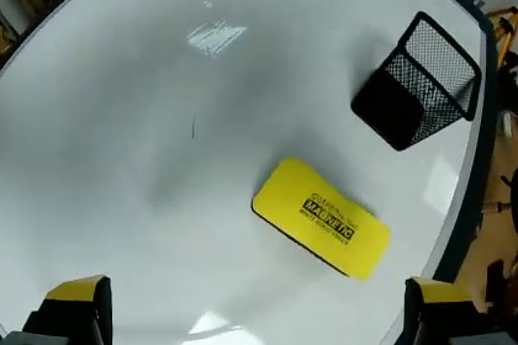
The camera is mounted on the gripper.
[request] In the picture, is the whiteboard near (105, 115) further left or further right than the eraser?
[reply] Left.
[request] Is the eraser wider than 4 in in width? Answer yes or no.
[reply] No.
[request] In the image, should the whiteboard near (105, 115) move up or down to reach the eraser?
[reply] Down.
